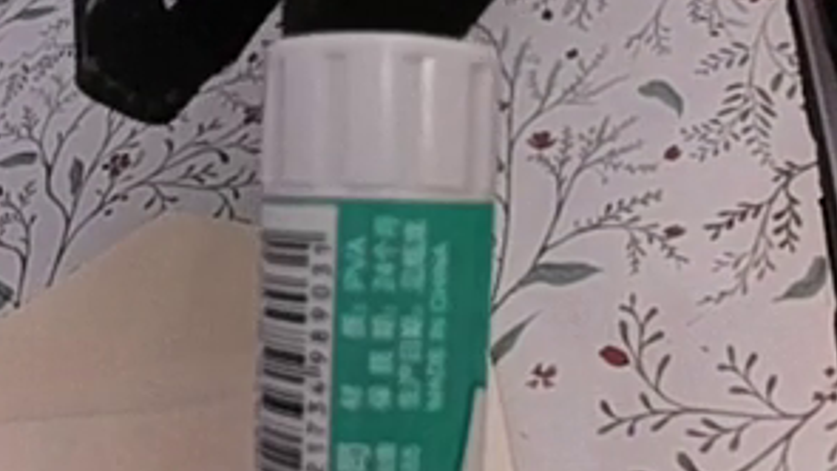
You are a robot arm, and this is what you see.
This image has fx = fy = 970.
1. Sweeping across the picture rightward, which of the cream envelope or the small white cap located at [375, 114] gets touched last?
The small white cap.
2. If a person described the cream envelope as being to the left of the small white cap located at [375, 114] here, did they make an error?
No.
3. If the gripper always grabs whichever remaining object is closest to the camera, would it grab the cream envelope later than the small white cap located at [375, 114]?
Yes.
4. Suppose both were swapped for identical balls at the same spots. Which ball would appear larger, the cream envelope or the small white cap located at [375, 114]?
The small white cap.
